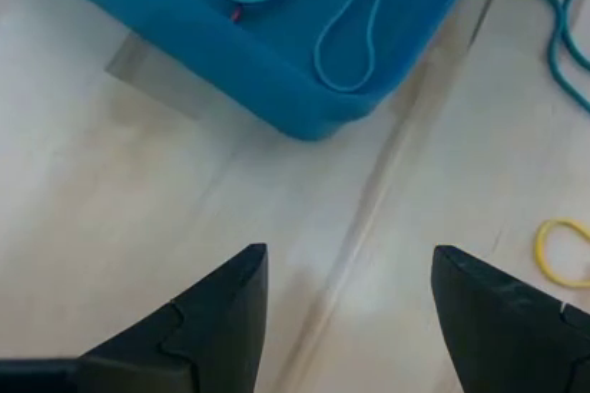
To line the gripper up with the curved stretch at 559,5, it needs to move five inches right.
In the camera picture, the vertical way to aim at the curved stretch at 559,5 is up.
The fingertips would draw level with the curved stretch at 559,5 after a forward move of six inches.
